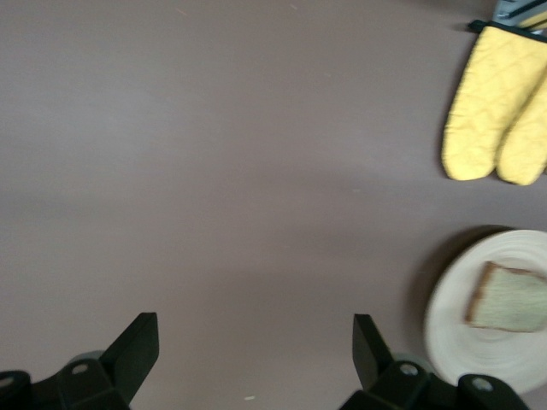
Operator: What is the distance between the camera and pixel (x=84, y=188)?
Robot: Around 47.0 cm.
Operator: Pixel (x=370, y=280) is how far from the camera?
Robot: I'd say 55.3 cm.
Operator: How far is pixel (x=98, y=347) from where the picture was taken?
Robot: Roughly 51.3 cm.
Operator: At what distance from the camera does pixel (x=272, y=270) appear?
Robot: About 52.7 cm from the camera.
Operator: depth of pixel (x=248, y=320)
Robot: Estimated at 53.7 cm.
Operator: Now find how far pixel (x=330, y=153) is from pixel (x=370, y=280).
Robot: About 22.3 cm.
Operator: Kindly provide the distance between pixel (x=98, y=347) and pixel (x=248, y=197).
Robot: My estimate is 33.1 cm.
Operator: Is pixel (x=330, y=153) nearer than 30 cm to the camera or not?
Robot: No.
